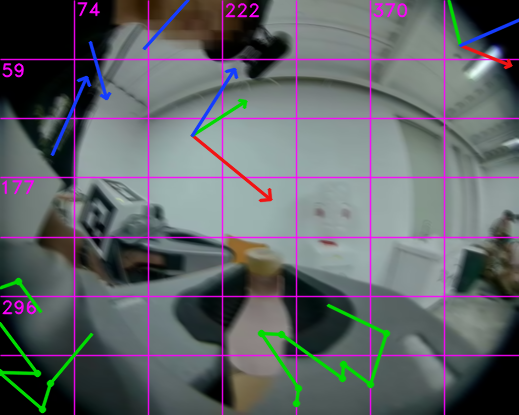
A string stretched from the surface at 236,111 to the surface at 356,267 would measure 2.22 metres.
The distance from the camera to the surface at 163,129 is 1.54 metres.
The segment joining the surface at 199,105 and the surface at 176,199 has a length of 1.43 metres.
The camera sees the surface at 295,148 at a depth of 1.12 metres.
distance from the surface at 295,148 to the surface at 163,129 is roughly 2.18 metres
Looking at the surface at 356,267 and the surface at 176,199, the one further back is the surface at 176,199.
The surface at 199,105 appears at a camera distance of 1.40 metres.
